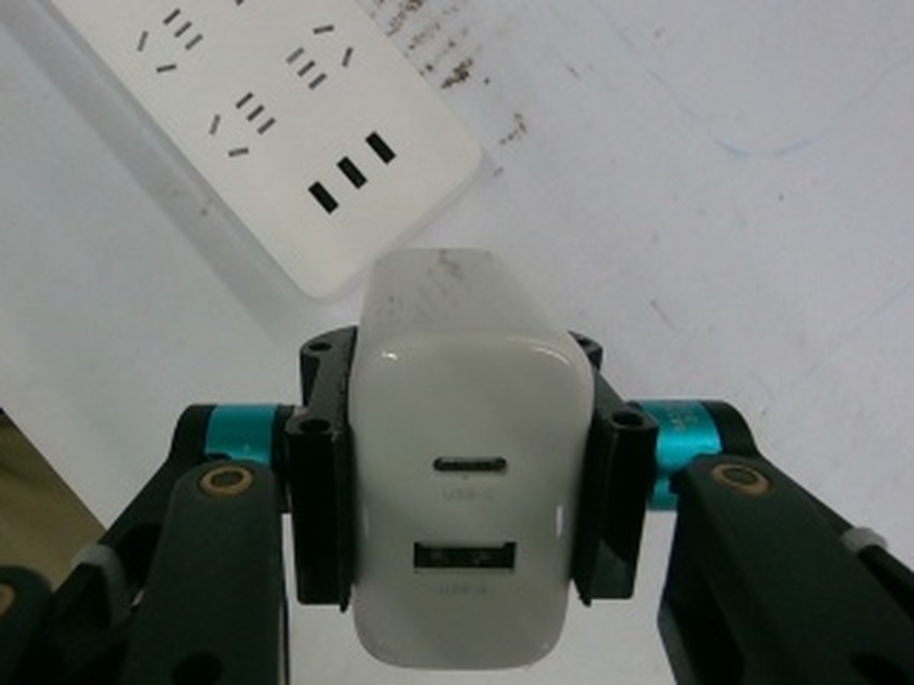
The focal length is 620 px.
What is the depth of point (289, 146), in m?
0.23
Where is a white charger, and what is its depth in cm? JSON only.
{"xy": [475, 500], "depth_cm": 8.1}
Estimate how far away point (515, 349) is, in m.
0.07
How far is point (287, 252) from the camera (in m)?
0.23
